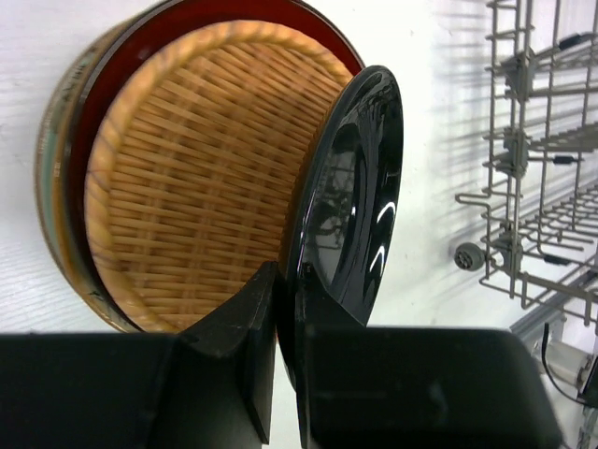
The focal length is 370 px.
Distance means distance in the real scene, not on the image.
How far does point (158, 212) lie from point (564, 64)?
1.827 ft

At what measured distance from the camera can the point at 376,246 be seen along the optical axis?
243 millimetres

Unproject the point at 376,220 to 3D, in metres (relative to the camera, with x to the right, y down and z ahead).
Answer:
(0.049, -0.006, 0.240)

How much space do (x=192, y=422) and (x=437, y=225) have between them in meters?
0.42

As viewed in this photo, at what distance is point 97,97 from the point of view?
0.14 m

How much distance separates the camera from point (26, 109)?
19.9 cm

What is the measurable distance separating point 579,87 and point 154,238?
0.63m

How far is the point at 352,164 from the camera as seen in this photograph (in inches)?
8.33

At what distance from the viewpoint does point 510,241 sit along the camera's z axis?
0.39 meters

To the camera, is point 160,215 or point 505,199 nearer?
point 160,215

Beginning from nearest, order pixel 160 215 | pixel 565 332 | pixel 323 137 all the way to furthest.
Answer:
pixel 323 137 → pixel 160 215 → pixel 565 332

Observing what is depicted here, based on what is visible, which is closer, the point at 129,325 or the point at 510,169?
the point at 129,325

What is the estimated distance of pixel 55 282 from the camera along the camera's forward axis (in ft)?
0.74

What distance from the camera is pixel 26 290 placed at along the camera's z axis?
218 mm

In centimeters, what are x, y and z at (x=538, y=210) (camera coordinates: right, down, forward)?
(36.9, -2.9, 56.2)

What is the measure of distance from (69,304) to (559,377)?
74.7 cm

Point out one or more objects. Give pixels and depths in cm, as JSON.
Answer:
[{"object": "black plate", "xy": [350, 196], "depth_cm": 21.9}]

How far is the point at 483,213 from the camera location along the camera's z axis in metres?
0.47
